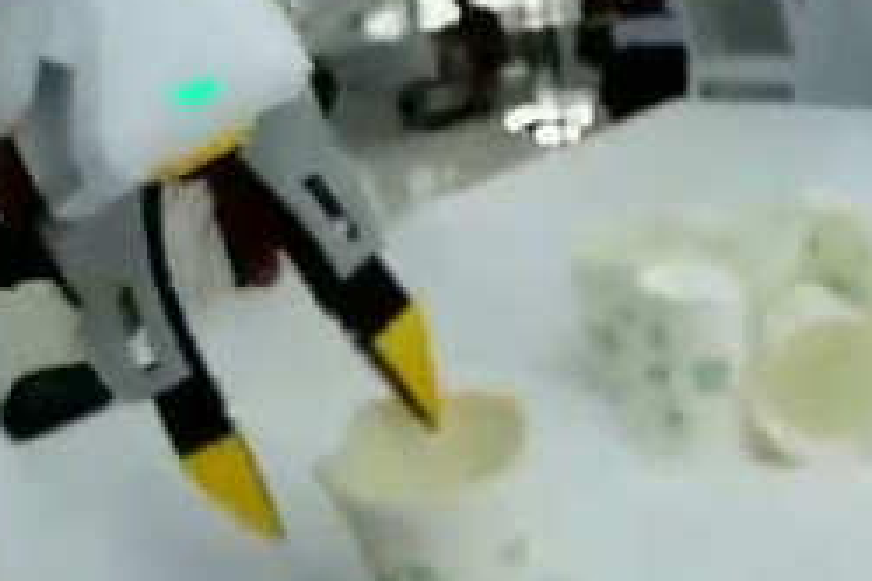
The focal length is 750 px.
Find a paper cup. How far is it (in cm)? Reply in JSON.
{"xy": [428, 505], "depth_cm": 22.0}
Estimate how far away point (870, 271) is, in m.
0.335
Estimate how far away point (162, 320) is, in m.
0.214
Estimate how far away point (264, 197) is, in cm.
22.8
